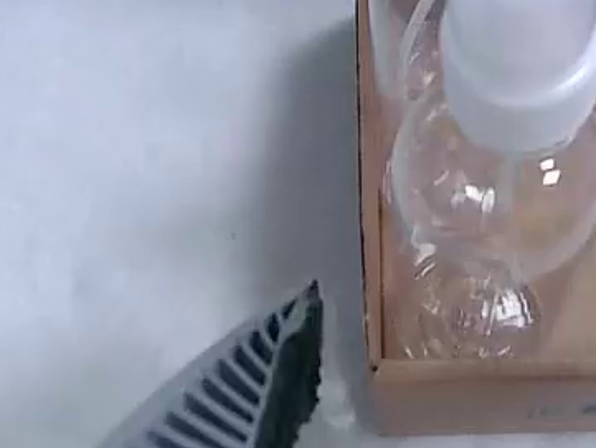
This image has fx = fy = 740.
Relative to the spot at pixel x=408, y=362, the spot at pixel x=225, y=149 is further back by 0.088 m.
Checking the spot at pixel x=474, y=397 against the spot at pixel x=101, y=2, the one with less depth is the spot at pixel x=474, y=397.
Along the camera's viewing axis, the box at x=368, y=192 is 0.173 m out.
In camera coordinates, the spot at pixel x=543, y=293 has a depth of 0.200 m.
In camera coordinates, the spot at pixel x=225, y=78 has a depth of 0.249 m.
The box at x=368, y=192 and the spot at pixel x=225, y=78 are 0.096 m apart.
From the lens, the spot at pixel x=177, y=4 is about 0.270 m away.
